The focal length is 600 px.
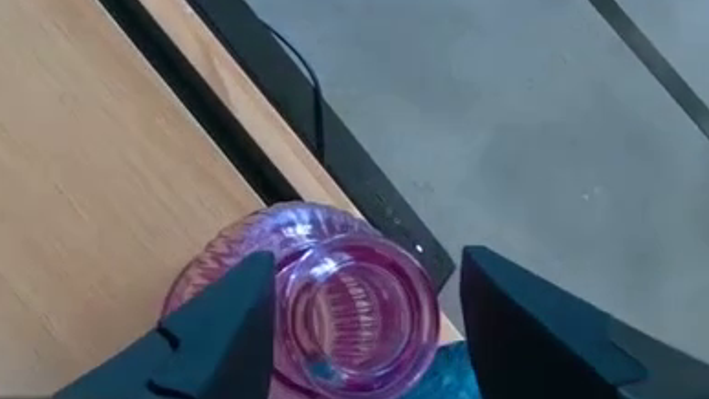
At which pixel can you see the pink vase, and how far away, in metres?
[306, 323], 0.114 metres

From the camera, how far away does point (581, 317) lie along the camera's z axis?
3.10 inches

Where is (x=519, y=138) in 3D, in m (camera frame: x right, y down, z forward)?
(0.381, -0.144, 1.410)

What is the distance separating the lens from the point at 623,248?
1.440 m

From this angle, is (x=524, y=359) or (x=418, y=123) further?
(x=418, y=123)

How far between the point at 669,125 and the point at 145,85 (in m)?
1.630

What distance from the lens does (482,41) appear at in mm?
1438

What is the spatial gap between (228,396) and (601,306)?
1441mm

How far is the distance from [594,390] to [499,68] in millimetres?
1446

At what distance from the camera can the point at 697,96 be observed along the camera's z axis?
164.4 centimetres

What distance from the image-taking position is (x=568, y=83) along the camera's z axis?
4.919ft

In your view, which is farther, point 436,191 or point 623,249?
point 623,249

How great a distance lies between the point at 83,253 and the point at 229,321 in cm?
15.9

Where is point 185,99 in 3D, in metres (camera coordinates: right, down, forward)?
(-0.070, -0.041, 0.240)

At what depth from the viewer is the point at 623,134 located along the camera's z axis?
1524mm

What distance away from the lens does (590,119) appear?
4.914ft

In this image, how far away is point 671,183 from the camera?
1537mm

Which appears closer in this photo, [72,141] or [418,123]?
[72,141]
